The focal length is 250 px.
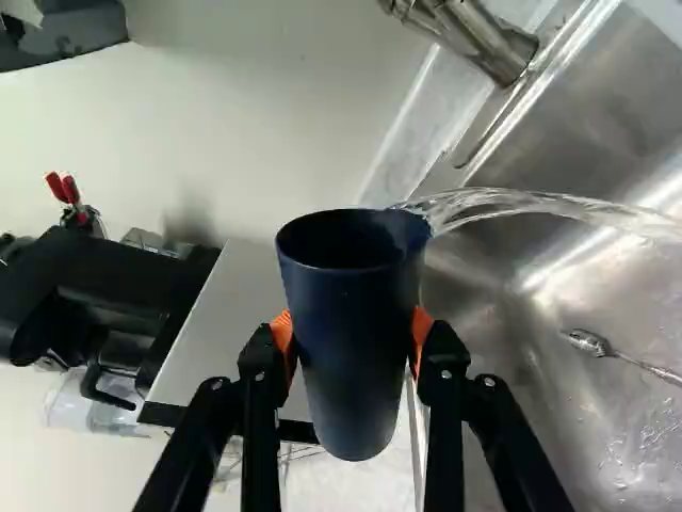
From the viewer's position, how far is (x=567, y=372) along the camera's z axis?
339mm

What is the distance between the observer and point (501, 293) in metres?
0.425

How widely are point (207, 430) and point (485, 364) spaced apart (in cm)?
33.3

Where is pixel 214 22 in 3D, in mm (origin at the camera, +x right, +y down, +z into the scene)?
(-196, -350, 356)

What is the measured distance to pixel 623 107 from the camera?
0.846 ft

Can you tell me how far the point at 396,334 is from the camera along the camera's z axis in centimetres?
11.8

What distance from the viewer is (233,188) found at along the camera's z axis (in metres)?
0.558

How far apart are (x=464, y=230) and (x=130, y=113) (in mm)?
621

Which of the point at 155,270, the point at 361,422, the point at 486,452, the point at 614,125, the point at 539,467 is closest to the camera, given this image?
the point at 539,467

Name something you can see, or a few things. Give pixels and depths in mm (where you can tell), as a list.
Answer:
- dark blue cup (352, 341)
- metal spoon (597, 346): 322 mm

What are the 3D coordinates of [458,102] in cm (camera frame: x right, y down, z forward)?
(16.5, -25.1, 38.7)

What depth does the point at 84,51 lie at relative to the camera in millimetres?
303

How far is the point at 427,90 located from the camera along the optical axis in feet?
1.260

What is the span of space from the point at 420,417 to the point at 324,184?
0.446m

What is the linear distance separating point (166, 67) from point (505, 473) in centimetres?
61.4

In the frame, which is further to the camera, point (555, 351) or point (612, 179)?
point (555, 351)

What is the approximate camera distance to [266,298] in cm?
51.3

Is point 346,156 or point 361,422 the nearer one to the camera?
point 361,422
